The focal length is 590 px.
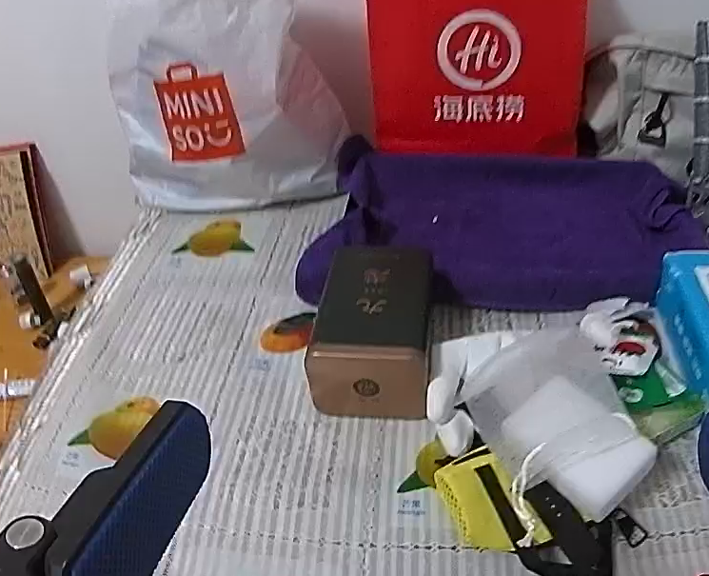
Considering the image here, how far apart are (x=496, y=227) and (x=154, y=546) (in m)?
0.523

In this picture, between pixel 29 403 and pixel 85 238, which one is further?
pixel 85 238

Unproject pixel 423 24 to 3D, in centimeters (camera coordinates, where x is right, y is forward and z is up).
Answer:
(6.4, 54.4, 26.5)

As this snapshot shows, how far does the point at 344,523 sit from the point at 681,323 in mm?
287

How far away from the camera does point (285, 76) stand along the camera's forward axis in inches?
20.79

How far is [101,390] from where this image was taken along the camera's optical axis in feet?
1.466

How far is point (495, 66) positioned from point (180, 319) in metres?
0.397

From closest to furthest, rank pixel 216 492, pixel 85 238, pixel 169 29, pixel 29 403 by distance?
1. pixel 216 492
2. pixel 29 403
3. pixel 169 29
4. pixel 85 238

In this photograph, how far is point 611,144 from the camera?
63.0 cm

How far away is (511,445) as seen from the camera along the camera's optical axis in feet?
1.030

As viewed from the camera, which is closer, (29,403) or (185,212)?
(29,403)

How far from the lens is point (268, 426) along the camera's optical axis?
41.4 centimetres

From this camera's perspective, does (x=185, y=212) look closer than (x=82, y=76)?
Yes

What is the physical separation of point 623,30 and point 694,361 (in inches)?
18.25

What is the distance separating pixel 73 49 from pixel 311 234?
18.60 inches

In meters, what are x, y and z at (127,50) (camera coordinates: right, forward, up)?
(-0.237, 0.524, 0.229)

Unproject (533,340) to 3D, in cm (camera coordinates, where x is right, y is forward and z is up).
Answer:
(11.7, 37.4, -3.6)

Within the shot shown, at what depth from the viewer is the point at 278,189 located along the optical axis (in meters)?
0.610

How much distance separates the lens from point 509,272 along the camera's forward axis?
464 millimetres

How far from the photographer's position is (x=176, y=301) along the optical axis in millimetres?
530

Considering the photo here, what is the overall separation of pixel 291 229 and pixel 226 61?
0.607 ft

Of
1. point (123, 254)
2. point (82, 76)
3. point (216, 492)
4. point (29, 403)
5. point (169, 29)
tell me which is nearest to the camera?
point (216, 492)

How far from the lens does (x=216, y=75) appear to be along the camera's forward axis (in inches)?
19.98
